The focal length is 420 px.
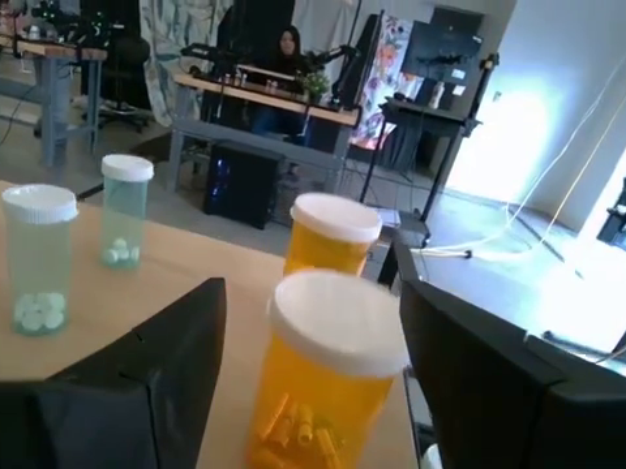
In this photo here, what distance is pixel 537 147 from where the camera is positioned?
14.835ft

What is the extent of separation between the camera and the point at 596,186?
4.437m

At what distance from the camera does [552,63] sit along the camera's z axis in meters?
4.317

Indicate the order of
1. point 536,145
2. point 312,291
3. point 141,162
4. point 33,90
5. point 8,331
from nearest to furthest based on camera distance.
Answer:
point 312,291 → point 8,331 → point 141,162 → point 33,90 → point 536,145

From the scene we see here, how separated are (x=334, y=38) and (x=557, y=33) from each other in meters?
2.148

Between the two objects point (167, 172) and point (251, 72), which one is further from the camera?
point (167, 172)

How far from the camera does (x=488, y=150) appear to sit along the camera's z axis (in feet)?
15.169

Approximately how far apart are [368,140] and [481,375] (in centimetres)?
425.9

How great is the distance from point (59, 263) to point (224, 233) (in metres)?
2.504

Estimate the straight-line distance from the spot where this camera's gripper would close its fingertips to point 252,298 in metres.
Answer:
0.144

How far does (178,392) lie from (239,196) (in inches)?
113.62

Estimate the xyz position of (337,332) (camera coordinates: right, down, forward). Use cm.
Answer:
(0.7, 2.9, 12.7)

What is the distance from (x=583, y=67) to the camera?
14.005 ft

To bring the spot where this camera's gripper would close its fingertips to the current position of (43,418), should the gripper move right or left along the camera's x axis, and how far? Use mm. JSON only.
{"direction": "left", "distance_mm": 23}

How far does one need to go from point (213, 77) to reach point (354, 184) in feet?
5.688

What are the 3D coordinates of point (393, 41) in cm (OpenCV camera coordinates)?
(74.0, -181.5, 399.0)

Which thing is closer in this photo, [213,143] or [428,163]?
[213,143]

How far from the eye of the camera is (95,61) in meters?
3.143

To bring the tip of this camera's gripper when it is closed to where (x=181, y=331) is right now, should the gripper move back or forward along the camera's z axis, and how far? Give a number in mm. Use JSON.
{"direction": "back", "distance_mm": 37}

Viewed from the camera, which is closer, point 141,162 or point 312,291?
point 312,291

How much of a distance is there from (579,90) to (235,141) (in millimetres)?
3515

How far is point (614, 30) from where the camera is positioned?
413.9 cm

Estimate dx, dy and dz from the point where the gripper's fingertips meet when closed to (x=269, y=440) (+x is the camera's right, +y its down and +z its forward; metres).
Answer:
(-0.015, 0.053, 0.033)

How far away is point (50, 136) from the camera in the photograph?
9.214ft

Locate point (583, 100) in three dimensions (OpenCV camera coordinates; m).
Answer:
(2.629, -1.308, 4.334)

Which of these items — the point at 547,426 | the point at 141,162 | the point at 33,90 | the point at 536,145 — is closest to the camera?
the point at 547,426

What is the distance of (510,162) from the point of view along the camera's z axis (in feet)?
15.121
